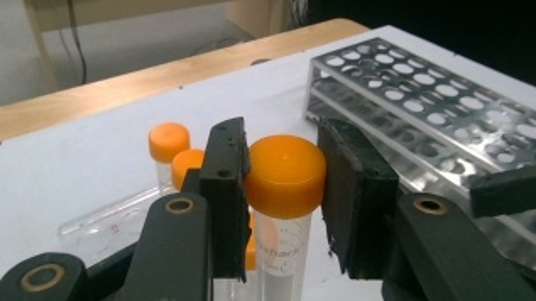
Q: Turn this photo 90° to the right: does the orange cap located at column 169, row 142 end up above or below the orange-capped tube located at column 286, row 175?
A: above
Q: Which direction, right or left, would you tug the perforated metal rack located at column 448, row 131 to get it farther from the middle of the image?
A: right
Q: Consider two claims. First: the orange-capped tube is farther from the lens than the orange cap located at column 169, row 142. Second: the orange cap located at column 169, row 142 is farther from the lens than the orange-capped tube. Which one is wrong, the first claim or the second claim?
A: the first claim
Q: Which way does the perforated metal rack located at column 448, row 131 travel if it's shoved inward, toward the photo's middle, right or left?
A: left
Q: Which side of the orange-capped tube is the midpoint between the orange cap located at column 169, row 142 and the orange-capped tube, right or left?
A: left
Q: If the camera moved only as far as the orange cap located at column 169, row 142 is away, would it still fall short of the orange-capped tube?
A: no
